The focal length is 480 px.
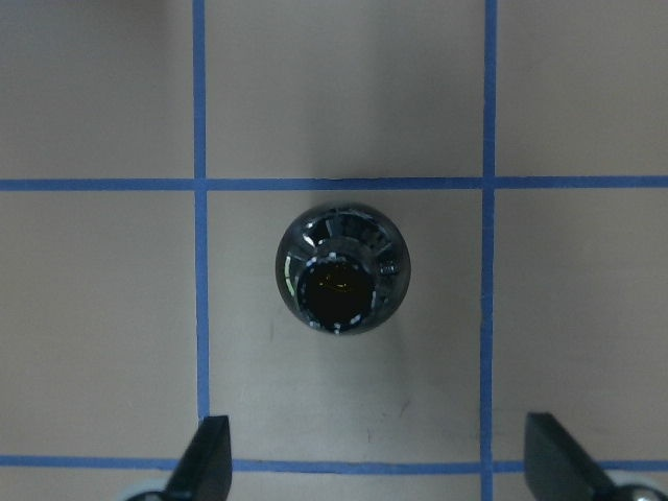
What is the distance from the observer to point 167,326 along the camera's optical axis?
41.1cm

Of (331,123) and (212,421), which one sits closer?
(212,421)

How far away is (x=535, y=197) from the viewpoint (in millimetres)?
401

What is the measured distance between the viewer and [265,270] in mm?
408

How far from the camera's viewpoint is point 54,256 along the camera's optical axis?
41.0 centimetres

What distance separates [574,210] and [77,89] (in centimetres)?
42.6

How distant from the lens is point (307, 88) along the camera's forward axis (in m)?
0.399

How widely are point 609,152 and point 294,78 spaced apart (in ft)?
0.874

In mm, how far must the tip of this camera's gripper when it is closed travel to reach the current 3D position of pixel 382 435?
273

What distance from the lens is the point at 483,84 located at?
396mm

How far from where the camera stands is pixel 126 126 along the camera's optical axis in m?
0.403

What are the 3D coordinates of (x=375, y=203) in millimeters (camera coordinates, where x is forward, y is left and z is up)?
(403, -31, 39)

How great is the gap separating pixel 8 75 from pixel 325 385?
0.373 metres

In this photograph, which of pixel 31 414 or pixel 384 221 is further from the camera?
pixel 31 414

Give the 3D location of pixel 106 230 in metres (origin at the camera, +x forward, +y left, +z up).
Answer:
(0.408, 0.196, 0.016)

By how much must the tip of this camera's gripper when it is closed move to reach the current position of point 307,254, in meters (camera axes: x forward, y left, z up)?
(0.078, 0.027, 0.056)

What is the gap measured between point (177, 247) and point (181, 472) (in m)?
0.314

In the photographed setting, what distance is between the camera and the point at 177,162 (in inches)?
15.90

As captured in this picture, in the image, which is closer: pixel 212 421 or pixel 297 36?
pixel 212 421

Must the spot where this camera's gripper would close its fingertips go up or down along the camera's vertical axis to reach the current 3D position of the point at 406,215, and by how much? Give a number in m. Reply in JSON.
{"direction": "up", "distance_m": 0.087}

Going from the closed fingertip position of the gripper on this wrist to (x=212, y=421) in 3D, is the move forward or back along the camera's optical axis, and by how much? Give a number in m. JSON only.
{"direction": "back", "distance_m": 0.020}

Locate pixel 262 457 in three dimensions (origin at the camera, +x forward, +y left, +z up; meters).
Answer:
(0.415, 0.065, -0.179)

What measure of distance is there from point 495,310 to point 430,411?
10.2 centimetres

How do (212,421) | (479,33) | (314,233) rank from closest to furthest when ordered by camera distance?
(212,421) < (314,233) < (479,33)

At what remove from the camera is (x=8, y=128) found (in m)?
0.405

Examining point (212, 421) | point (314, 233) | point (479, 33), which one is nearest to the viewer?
point (212, 421)

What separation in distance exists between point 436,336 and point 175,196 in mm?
249
